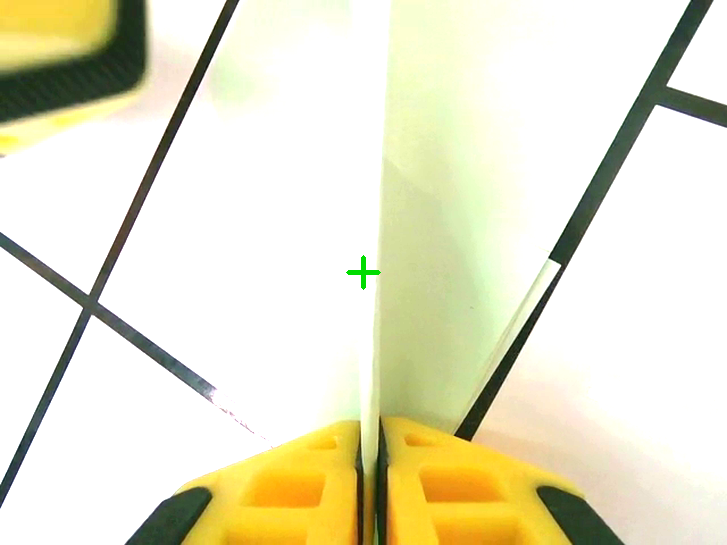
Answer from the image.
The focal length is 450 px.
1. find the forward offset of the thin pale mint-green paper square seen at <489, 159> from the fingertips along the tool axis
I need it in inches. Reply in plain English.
1.1 inches more.
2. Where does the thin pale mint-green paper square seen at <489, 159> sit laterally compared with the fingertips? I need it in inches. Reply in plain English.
Close to 0.9 inches to the right.
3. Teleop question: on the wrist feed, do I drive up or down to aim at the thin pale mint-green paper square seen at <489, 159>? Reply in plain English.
Nudge it up.
